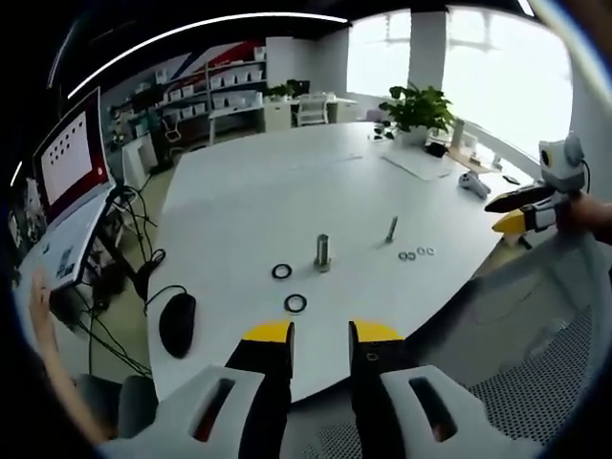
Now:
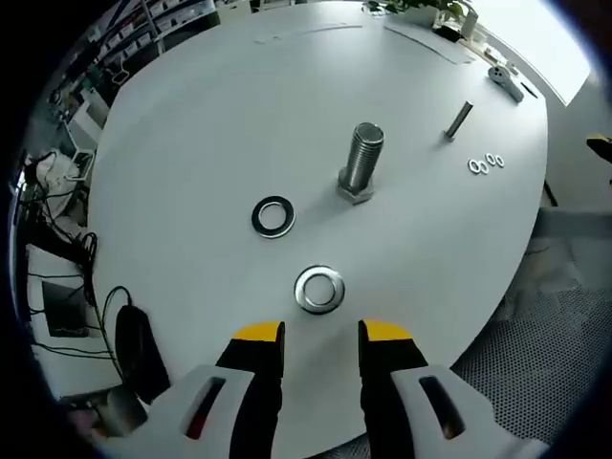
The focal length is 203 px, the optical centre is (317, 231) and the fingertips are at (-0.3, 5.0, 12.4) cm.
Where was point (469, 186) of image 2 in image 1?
[395, 267]
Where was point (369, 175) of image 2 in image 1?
[326, 258]
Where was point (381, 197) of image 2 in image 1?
[336, 270]
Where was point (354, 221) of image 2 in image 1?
[319, 279]
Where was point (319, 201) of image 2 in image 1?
[305, 268]
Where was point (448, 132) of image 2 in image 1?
[388, 237]
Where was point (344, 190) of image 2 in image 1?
[316, 264]
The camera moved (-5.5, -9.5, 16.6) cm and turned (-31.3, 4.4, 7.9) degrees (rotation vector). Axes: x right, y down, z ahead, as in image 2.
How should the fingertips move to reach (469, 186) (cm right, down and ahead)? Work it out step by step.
In image 1: (395, 267)
Lens distortion: too large to triangulate
Depth ≈ 17.2 cm
Right of the camera ≈ 16.5 cm
Down from the camera ≈ -4.9 cm
From the fingertips = (right, down, depth) − fingertips = (16.5, -4.9, 17.2) − (-0.3, 5.0, 12.4) = (16.8, -9.9, 4.8) cm
If I closed now, would that point be between the fingertips? no
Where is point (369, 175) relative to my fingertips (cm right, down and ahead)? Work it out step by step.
In image 1: (326, 258)
Lens distortion: small
With the camera's turn undone = (326, 258) rotated by (31.3, -4.4, -7.9) degrees = (306, 142)
Shift in x = 306 − 369 = -63 px
Pixels from centre = 306 − 317 = -11 px
Depth = (focal length × move right − pixels from centre × move ahead) ÷ shift = (203 × (-5.5) − (-11) × 16.6) ÷ (-63) = (-1116.5 − (-182.6)) ÷ (-63) = -933.9 ÷ (-63) = 14.8 cm
Right of the camera ≈ 4.0 cm
Down from the camera ≈ -4.3 cm
From the fingertips = (right, down, depth) − fingertips = (4.0, -4.3, 14.8) − (-0.3, 5.0, 12.4) = (4.3, -9.3, 2.4) cm
If I closed now, would that point be between the fingertips? no
